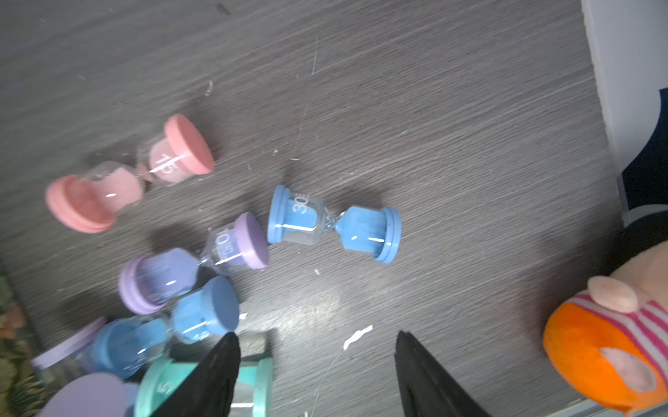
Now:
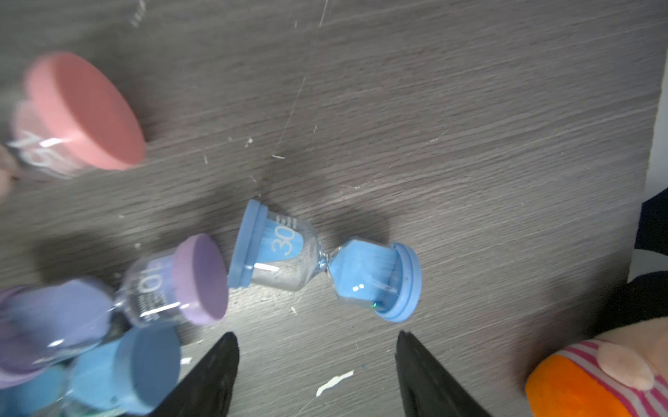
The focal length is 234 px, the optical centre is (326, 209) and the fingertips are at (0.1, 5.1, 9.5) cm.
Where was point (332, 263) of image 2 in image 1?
[336, 224]
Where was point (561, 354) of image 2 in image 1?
[566, 302]
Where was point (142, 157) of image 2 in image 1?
[214, 167]
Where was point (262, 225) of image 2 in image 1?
[286, 198]
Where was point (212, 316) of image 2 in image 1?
[262, 261]
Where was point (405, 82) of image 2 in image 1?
[375, 97]
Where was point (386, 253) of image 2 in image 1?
[376, 214]
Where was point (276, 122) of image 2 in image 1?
[291, 137]
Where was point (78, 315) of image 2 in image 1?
[180, 268]
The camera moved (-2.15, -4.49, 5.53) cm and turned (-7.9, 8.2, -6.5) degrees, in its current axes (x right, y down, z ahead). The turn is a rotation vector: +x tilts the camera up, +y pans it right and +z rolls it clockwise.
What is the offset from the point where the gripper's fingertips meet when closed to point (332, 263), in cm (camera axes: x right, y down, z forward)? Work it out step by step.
In image 1: (336, 224)
Lens distortion: small
Without the rotation = (336, 224) rotated by (7.9, -8.2, 6.5) degrees = (303, 191)
Parallax in y = 191 - 263 = -72 px
Pixels from centre = 191 - 209 = -18 px
Depth = (focal length × move down - pixels from centre × move ahead) / parallax = (234 × (-4.49) - (-18) × 5.53) / (-72) = (-1050.66 - (-99.54)) / (-72) = -951.12 / (-72) = 13.2 cm
Right of the camera ≈ 0.3 cm
Down from the camera ≈ 2.9 cm
From the fingertips = (right, down, depth) - fingertips = (0.3, 2.9, 13.2) - (0.1, 5.1, 9.5) = (0.2, -2.2, 3.7) cm
Would closing now pinch that exact spot? no
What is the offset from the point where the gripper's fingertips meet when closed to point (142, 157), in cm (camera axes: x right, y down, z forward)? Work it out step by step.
In image 1: (214, 167)
Lens distortion: small
Without the rotation = (214, 167) rotated by (7.9, -8.2, 6.5) degrees = (172, 111)
Parallax in y = 111 - 157 = -46 px
Pixels from centre = 111 - 209 = -98 px
Depth = (focal length × move down - pixels from centre × move ahead) / parallax = (234 × (-4.49) - (-98) × 5.53) / (-46) = (-1050.66 - (-541.94)) / (-46) = -508.72 / (-46) = 11.1 cm
Right of the camera ≈ -8.8 cm
Down from the camera ≈ -2.3 cm
From the fingertips = (right, down, depth) - fingertips = (-8.8, -2.3, 11.1) - (0.1, 5.1, 9.5) = (-8.9, -7.4, 1.6) cm
Would closing now pinch that exact spot? no
